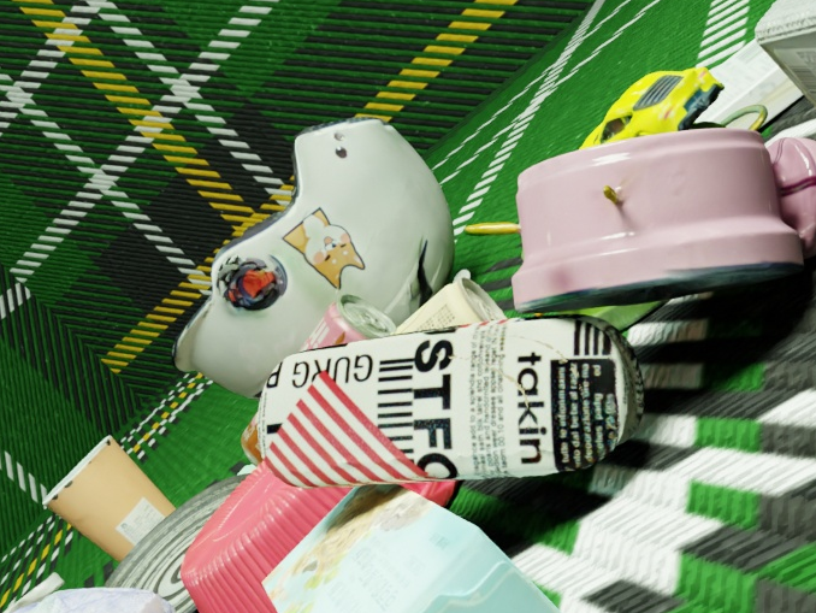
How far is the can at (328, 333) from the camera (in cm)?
84.4
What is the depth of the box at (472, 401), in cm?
47.5
